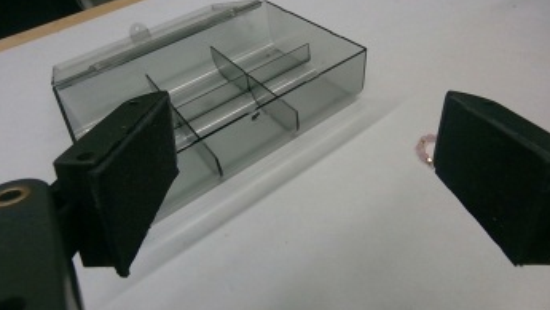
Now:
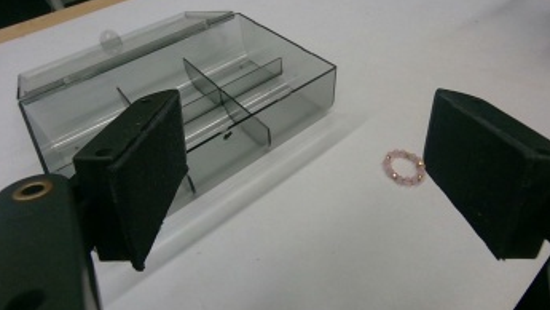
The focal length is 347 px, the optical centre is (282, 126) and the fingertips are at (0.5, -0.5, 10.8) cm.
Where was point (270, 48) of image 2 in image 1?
[297, 35]
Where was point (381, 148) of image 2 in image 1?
[414, 133]
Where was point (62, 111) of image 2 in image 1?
[95, 97]
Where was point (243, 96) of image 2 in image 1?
[271, 82]
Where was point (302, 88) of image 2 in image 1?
[331, 70]
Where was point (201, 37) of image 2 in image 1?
[228, 25]
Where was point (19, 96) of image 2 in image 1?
[54, 82]
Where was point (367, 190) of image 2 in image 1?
[400, 175]
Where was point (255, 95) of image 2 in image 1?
[283, 80]
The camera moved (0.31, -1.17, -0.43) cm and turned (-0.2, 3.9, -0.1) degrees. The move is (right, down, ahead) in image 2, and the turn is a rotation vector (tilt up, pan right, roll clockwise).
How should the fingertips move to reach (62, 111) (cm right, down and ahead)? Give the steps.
Same point in image 1: (95, 97)
Lens distortion: small
With the camera's turn undone = (95, 97) rotated by (0.2, -3.9, 0.1) degrees = (63, 94)
Parallax in y = 94 - 111 = -17 px
Pixels from centre = 94 - 126 = -32 px
Depth = (focal length * move down - pixels from centre * move ahead) / parallax = (347 * (-1.17) - (-32) * (-0.43)) / (-17) = (-405.99 - 13.76) / (-17) = -419.75 / (-17) = 24.7 cm
Right of the camera = (x - centre x) * depth / focal length = (62 - 282) * 24.7 / 347 = -15.7 cm
Down from the camera = (y - centre y) * depth / focal length = (111 - 126) * 24.7 / 347 = -1.1 cm
From the fingertips = (right, down, depth) - fingertips = (-15.7, -1.1, 24.7) - (0.5, -0.5, 10.8) = (-16.2, -0.6, 13.9) cm
Would the fingertips close on that exact spot? no
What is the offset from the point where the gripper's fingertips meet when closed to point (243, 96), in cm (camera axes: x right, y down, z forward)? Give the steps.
Same point in image 1: (271, 82)
Lens distortion: small
With the camera's turn undone = (271, 82) rotated by (0.2, -3.9, 0.1) degrees = (247, 81)
Parallax in y = 81 - 96 = -15 px
Pixels from centre = 81 - 126 = -45 px
Depth = (focal length * move down - pixels from centre * move ahead) / parallax = (347 * (-1.17) - (-45) * (-0.43)) / (-15) = (-405.99 - 19.35) / (-15) = -425.34 / (-15) = 28.4 cm
Right of the camera = (x - centre x) * depth / focal length = (243 - 282) * 28.4 / 347 = -3.2 cm
Down from the camera = (y - centre y) * depth / focal length = (96 - 126) * 28.4 / 347 = -2.5 cm
From the fingertips = (right, down, depth) - fingertips = (-3.2, -2.5, 28.4) - (0.5, -0.5, 10.8) = (-3.7, -2.0, 17.6) cm
Would the fingertips close on that exact spot? no
